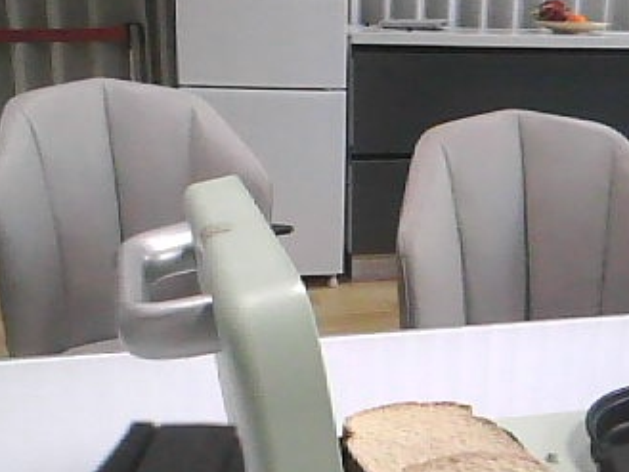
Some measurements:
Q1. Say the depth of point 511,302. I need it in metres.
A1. about 1.47 m

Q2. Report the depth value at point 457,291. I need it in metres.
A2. about 1.41 m

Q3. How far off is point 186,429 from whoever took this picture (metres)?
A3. about 0.11 m

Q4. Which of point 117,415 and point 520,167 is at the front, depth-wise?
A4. point 117,415

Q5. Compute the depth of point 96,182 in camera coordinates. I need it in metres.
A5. about 1.73 m

